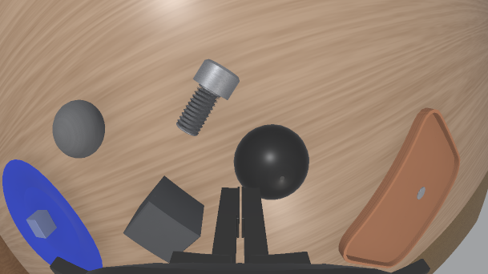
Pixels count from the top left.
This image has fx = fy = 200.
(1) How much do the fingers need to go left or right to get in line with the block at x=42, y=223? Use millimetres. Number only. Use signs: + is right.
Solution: -258
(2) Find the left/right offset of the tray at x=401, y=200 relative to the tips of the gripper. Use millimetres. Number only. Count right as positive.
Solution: 237
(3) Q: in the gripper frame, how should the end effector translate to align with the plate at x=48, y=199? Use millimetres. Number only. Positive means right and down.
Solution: -248, 77
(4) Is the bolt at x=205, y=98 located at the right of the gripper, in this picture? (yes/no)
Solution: No
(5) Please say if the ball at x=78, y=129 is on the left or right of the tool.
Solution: left
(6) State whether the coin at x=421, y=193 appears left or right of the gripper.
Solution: right
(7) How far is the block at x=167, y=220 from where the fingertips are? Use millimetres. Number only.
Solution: 74
